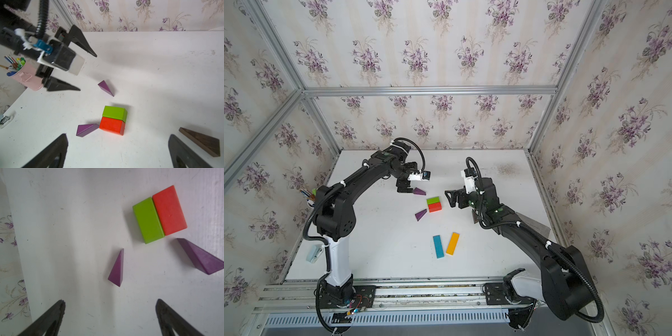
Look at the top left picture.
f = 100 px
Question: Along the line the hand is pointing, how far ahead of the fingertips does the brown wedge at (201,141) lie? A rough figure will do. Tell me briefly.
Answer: It's 0.06 m.

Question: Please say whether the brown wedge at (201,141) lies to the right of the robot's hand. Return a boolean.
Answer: True

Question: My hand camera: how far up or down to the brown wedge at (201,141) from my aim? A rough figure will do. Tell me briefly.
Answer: 0.08 m down.

